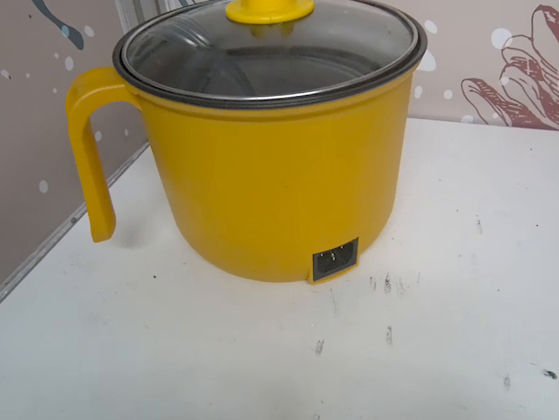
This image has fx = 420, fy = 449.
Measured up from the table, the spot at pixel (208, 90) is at twelve centimetres.
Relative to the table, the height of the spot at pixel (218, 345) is zero centimetres.
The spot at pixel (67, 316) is zero centimetres above the table.
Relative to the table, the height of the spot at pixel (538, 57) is five centimetres.
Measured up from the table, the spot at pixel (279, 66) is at twelve centimetres.
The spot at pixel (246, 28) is thirteen centimetres above the table.
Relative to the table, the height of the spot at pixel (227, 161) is nine centimetres.
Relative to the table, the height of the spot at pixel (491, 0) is nine centimetres.
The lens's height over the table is twenty centimetres.
